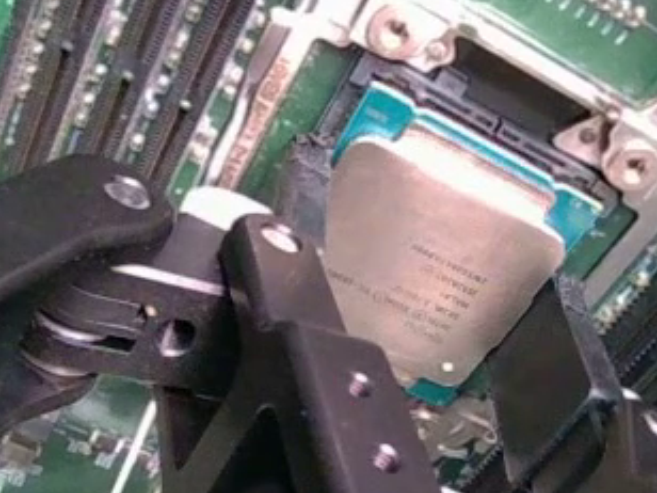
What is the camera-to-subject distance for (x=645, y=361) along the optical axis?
166 millimetres

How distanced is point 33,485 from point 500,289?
0.12 m

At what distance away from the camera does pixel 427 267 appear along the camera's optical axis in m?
0.15

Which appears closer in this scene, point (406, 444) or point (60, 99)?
point (406, 444)

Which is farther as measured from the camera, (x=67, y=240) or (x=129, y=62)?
(x=129, y=62)

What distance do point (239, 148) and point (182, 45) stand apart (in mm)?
20

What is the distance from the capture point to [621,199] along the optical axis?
14.8 cm

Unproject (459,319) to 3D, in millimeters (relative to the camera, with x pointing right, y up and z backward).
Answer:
(24, -13, -152)

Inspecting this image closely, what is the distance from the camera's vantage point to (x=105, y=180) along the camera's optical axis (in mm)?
105

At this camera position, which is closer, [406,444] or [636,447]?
[406,444]

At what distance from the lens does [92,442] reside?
191 millimetres

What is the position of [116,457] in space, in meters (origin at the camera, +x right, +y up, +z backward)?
(-0.049, -0.049, -0.193)

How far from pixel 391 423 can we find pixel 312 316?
0.063 ft

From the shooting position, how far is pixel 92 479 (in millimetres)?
198

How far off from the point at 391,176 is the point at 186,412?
0.05m

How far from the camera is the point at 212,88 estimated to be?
5.63 inches

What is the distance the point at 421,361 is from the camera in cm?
15.8

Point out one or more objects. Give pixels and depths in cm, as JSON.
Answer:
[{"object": "cpu", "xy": [444, 265], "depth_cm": 14.6}]
